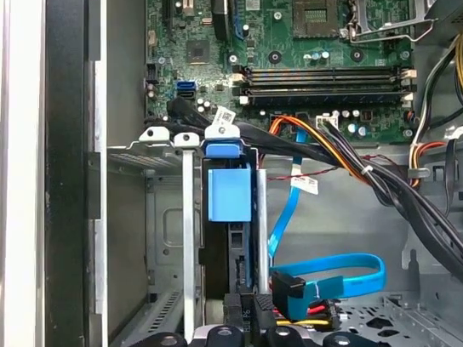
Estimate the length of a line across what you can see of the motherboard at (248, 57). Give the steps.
Actual span ≈ 24.3 cm
Edge pixels: (147, 57), (412, 57)
Span in pixels = 412 − 147 = 265 px
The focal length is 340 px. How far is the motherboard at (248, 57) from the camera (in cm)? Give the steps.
Depth = focal length × actual span ÷ span in pixels = 340 × 24.3 ÷ 265 = 31.2 cm
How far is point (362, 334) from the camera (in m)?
0.250
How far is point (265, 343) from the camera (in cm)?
11.3
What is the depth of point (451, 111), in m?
0.313
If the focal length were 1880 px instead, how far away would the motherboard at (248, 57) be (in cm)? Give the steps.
Depth = focal length × actual span ÷ span in pixels = 1880 × 24.3 ÷ 265 = 172.4 cm
